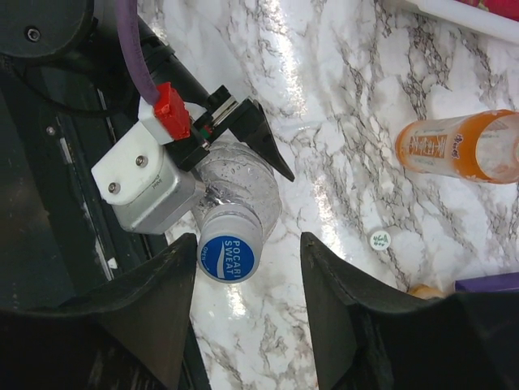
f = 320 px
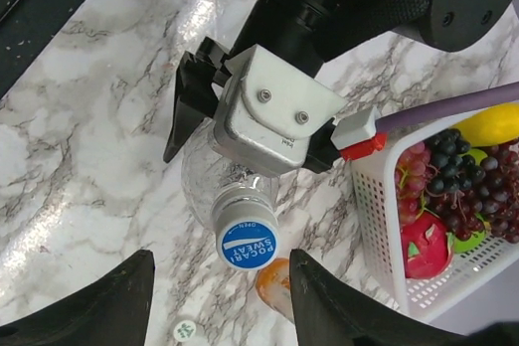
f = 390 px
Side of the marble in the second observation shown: left.
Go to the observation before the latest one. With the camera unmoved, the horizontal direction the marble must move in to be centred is left.
